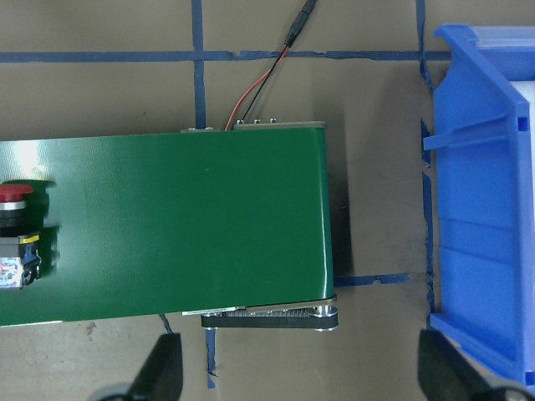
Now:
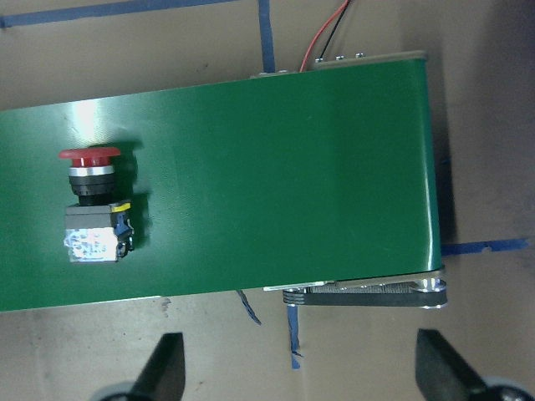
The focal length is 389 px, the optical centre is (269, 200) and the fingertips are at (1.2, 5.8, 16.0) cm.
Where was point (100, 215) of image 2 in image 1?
[8, 246]
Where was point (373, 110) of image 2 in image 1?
[280, 166]
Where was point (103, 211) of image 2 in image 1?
[11, 242]
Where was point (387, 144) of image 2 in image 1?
[290, 194]
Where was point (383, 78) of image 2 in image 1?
[289, 142]
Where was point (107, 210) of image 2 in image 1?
[15, 242]
